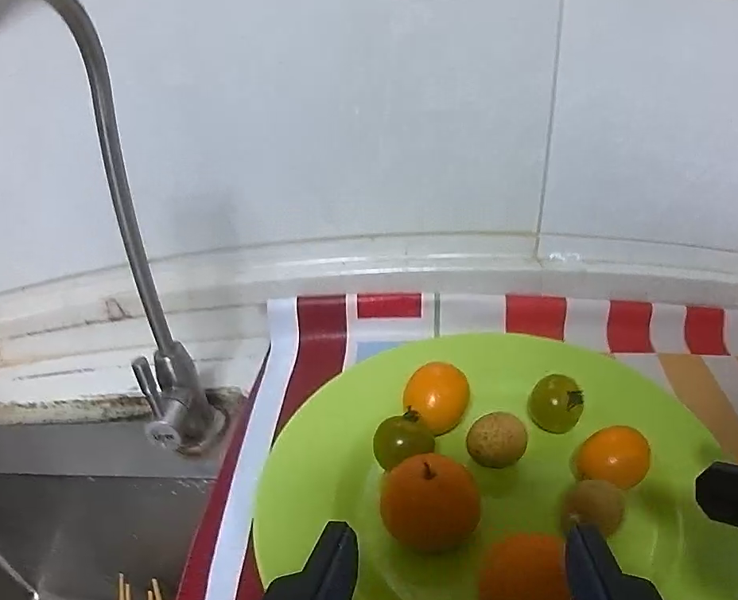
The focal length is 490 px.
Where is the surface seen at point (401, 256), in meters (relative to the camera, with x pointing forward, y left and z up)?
(0.320, -0.020, 0.028)

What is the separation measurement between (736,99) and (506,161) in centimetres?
16.8

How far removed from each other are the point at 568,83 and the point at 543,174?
6.2cm

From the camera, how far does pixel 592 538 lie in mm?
93

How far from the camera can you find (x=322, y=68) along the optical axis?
26.6 centimetres

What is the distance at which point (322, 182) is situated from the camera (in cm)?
30.3

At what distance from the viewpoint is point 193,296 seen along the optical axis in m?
0.332

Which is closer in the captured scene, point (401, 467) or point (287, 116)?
point (401, 467)

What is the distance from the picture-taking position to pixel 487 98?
0.269 metres

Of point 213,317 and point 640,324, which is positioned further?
point 213,317

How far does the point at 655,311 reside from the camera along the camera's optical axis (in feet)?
0.987

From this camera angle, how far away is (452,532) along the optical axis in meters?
0.165

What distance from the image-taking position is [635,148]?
0.272m

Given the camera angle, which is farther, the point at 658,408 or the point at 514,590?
the point at 658,408

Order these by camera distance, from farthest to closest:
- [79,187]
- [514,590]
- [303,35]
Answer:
[79,187], [303,35], [514,590]

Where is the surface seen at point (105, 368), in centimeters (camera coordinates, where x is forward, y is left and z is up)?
(33.3, 20.3, -4.0)

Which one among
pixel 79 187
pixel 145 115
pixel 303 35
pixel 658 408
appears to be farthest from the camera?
pixel 79 187

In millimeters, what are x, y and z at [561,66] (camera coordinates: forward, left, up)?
(252, -104, 145)

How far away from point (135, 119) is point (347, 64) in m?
0.140

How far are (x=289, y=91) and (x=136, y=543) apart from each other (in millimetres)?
265

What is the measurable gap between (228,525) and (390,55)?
0.261 m

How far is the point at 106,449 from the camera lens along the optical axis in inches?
11.03

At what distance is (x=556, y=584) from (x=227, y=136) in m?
0.293
